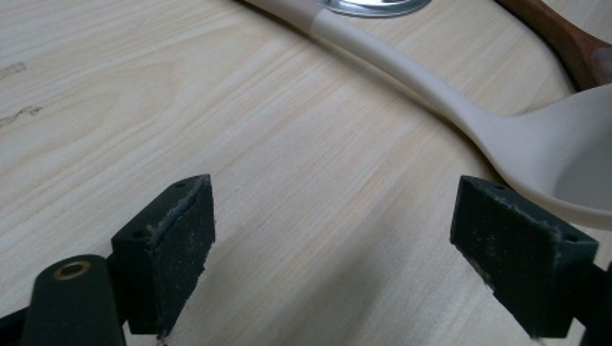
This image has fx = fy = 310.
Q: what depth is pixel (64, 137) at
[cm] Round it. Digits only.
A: 13
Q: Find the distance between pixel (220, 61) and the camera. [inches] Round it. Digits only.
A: 6
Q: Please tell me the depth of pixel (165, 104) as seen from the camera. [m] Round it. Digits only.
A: 0.14
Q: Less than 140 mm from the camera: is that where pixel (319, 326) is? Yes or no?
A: yes
